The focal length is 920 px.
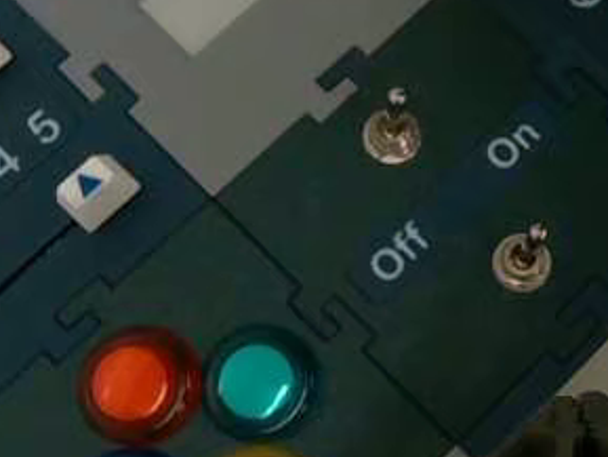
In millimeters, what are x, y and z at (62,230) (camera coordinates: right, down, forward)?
(-66, 1, 282)

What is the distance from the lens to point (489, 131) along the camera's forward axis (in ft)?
0.877

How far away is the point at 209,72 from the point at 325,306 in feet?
0.258

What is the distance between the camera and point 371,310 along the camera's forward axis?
0.261 m

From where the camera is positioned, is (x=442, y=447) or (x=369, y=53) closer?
(x=442, y=447)

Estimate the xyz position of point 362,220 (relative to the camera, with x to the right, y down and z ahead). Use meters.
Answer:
(0.018, -0.002, 0.267)

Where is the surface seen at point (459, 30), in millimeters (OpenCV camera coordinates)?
(47, -60, 276)

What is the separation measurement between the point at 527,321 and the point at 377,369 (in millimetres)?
44

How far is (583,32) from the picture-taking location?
26.9cm

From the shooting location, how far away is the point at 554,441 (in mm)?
110

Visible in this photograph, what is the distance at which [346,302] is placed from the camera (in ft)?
0.862

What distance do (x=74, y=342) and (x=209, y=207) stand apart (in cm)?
5.2

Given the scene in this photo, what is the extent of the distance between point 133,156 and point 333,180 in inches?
2.28

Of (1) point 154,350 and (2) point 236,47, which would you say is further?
(2) point 236,47

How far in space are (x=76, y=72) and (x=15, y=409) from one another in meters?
0.099

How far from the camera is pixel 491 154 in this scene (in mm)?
265

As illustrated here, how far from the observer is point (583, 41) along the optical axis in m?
0.268

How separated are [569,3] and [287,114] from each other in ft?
0.301

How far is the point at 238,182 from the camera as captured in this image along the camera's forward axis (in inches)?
10.88

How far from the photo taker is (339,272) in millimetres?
265
